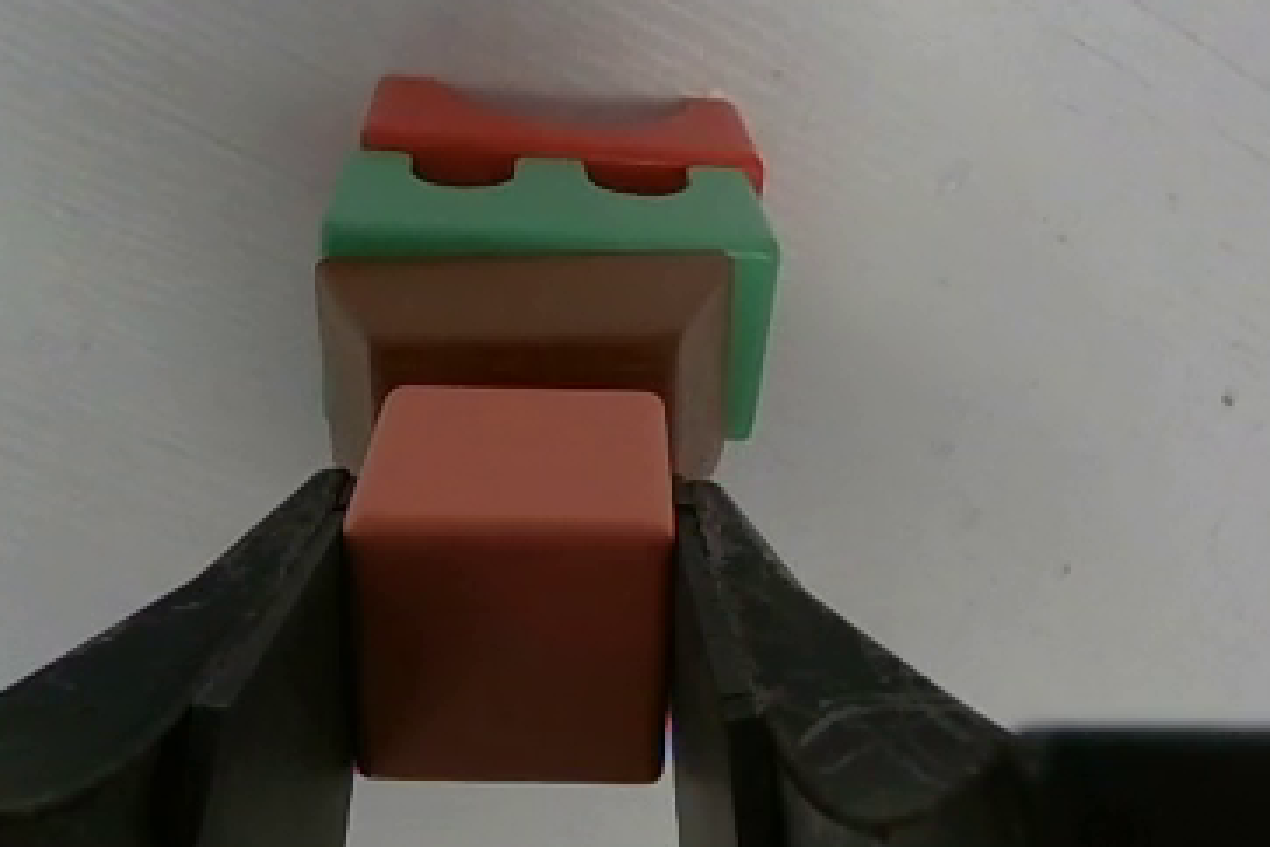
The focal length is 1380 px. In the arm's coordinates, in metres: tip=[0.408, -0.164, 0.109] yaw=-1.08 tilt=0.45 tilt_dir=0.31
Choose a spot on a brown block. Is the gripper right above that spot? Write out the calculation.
Brown block: at (600, 320)
Spot straight below the gripper: (519, 507)
Gap right in the image ≈ 0.011 m
Gap up in the image ≈ 0.014 m
Image right, in the arm's axes = (cos(yaw), sin(yaw)) = (cos(-1.08), sin(-1.08)) = (0.471, -0.882)
Image up, in the arm's axes = (-sin(yaw), cos(yaw)) = (0.882, 0.471)
Move = gap right · image right + gap up · image up = 0.011 · (0.471, -0.882) + 0.014 · (0.882, 0.471) = (0.018, -0.003) m
New position = tip + move = (0.408, -0.164) + (0.018, -0.003) = (0.426, -0.167) m
Distance to move = √(0.018² + (-0.003)²) = 0.018 m
Lined up (within 0.02 m)? 0.018 < 0.02, so yes
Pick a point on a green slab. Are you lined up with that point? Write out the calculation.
Green slab: at (390, 215)
Spot straight below the gripper: (519, 507)
Gap right in the image ≈ -0.014 m
Gap up in the image ≈ 0.020 m
Image right, in the arm's axes = (cos(yaw), sin(yaw)) = (cos(-1.08), sin(-1.08)) = (0.471, -0.882)
Image up, in the arm's axes = (-sin(yaw), cos(yaw)) = (0.882, 0.471)
Move = gap right · image right + gap up · image up = -0.014 · (0.471, -0.882) + 0.020 · (0.882, 0.471) = (0.011, 0.022) m
New position = tip + move = (0.408, -0.164) + (0.011, 0.022) = (0.419, -0.142) m
Distance to move = √(0.011² + 0.022²) = 0.025 m
Lined up (within 0.02 m)? 0.025 ≥ 0.02, so no
